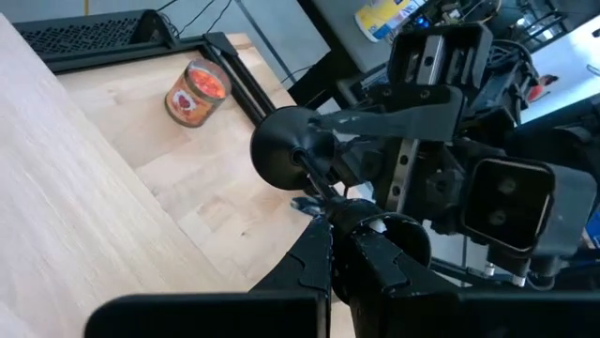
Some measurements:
Estimate how far from the lens the orange-filled jar is. In centimetres, please. No need to be exact.
46

Can you estimate how wide the orange-filled jar actually is? In centimetres, please. No need to be exact.
7

length the orange-filled jar please
In centimetres, please. No need to be exact.
11

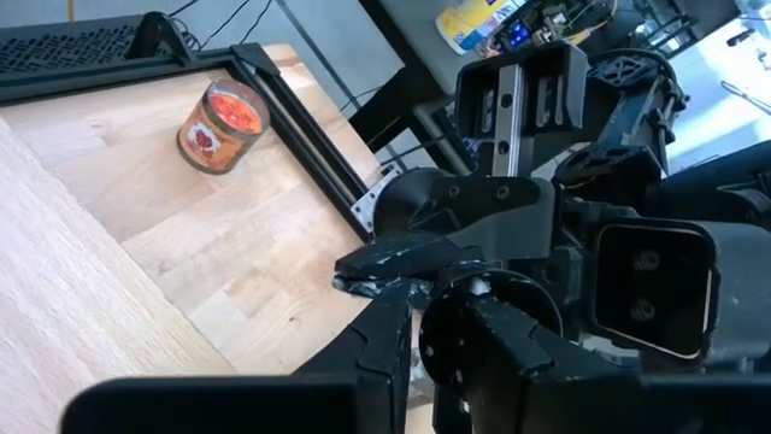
Estimate how far from the lens the orange-filled jar is. In centimetres, please. No need to be exact.
42

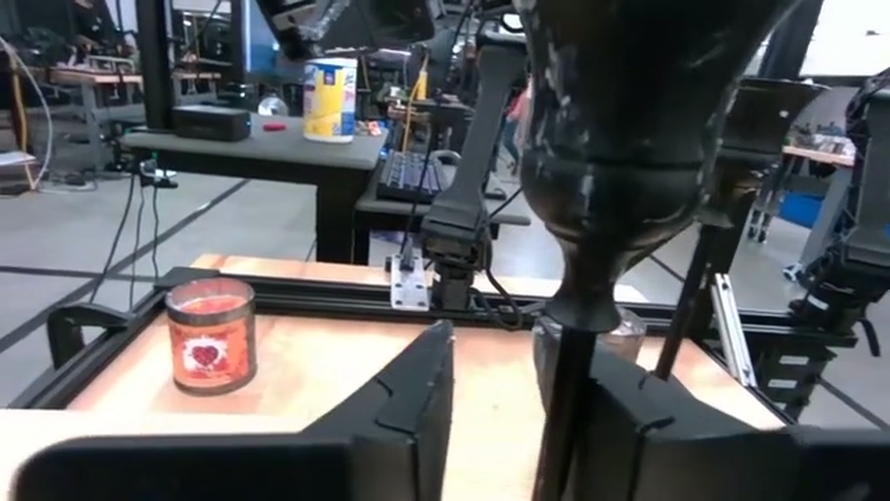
Estimate how far from the lens the orange-filled jar is. In centimetres, please. No need to be exact.
42

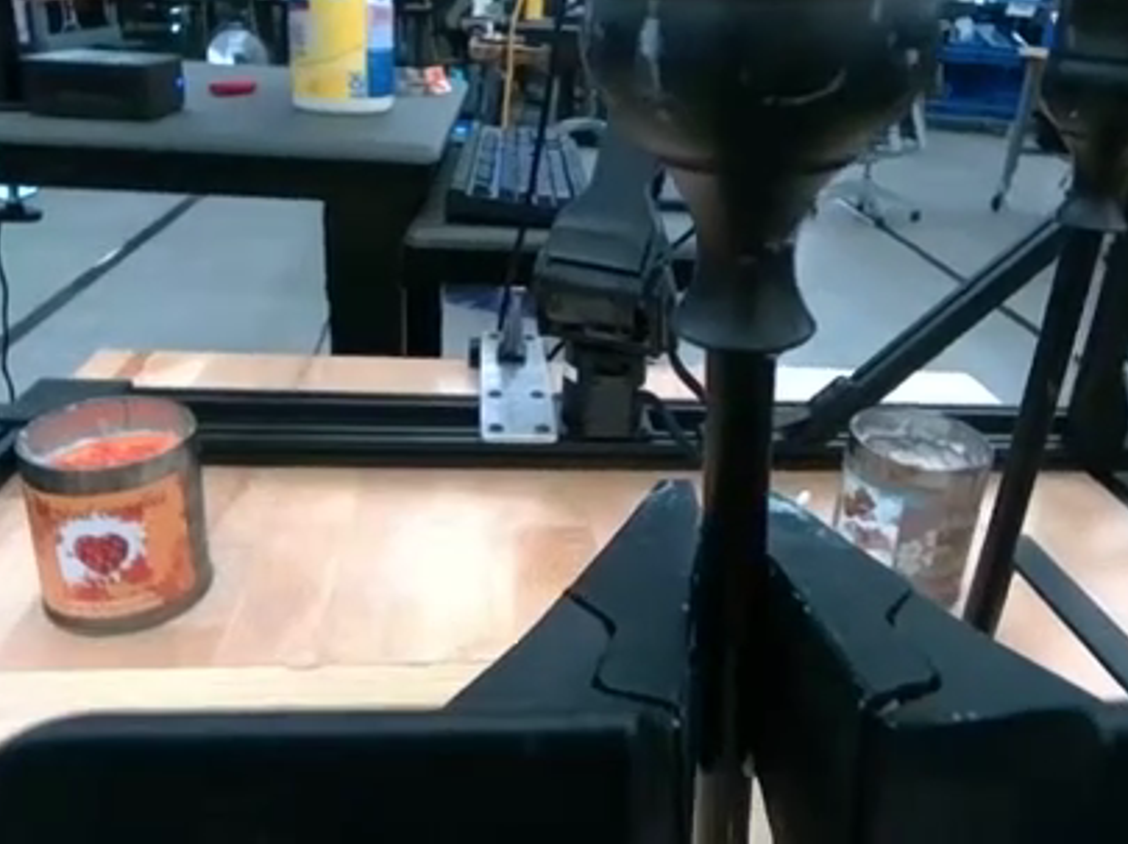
Estimate how far from the lens the orange-filled jar is. In centimetres, please. No need to be exact.
40

